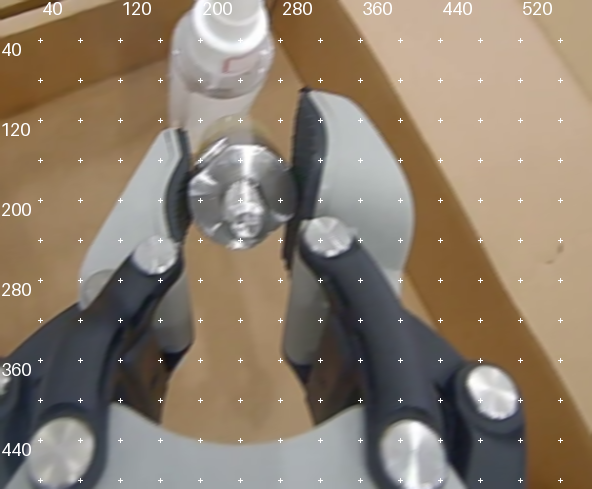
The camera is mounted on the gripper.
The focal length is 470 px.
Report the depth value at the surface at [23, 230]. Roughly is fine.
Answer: 0.23 m.
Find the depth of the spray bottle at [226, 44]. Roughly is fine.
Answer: 0.15 m.
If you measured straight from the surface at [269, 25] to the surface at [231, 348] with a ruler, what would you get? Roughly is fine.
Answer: 0.19 m.
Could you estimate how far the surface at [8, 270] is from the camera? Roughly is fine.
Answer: 0.23 m.
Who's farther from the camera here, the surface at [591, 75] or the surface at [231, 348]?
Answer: The surface at [591, 75].
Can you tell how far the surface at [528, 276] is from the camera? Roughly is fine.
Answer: 0.23 m.
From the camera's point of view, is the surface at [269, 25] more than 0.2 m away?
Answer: Yes.
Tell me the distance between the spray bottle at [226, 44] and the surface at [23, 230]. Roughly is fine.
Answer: 0.16 m.
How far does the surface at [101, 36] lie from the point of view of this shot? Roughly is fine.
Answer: 0.21 m.
